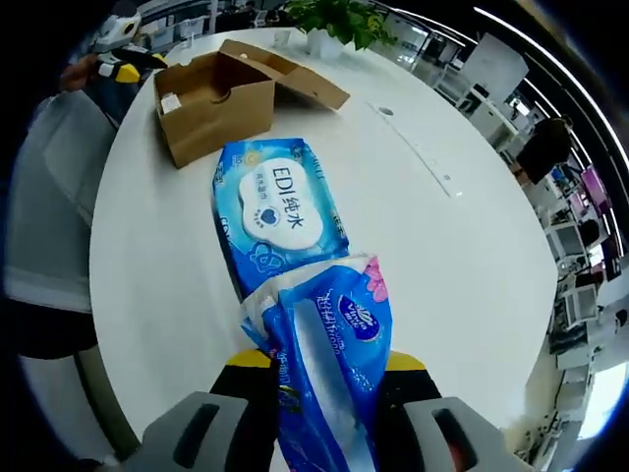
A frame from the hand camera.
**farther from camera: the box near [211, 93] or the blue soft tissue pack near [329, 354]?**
The box

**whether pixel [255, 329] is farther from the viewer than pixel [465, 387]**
No

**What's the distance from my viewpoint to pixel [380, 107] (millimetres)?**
395 mm

